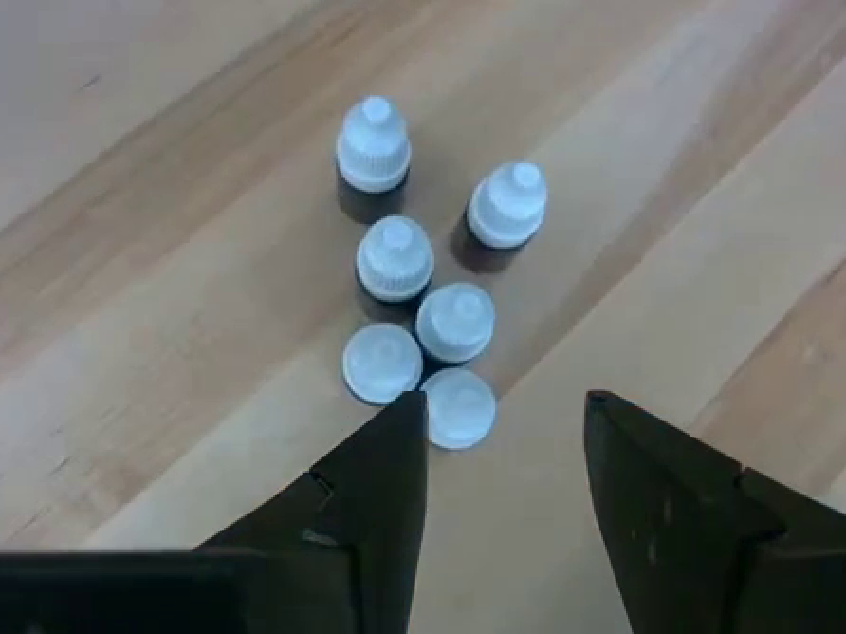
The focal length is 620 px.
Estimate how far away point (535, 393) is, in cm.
17.3
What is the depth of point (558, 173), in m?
0.188
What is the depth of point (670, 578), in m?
0.075
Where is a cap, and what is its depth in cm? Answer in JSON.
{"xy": [372, 141], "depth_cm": 13.6}
